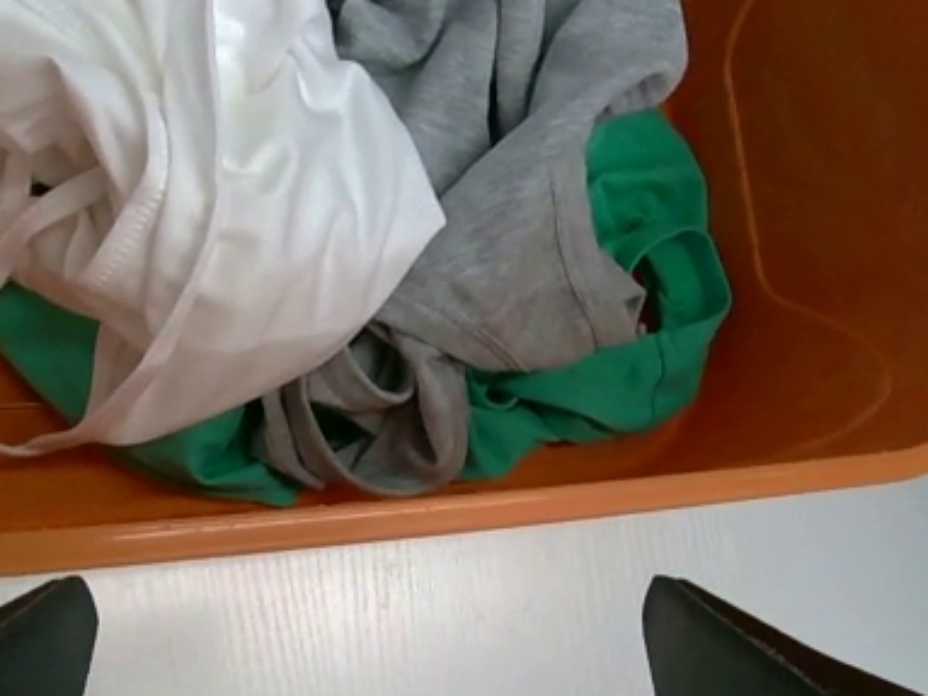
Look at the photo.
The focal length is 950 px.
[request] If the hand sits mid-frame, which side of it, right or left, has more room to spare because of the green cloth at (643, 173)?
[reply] left
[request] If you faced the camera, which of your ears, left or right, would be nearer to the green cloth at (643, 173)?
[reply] left
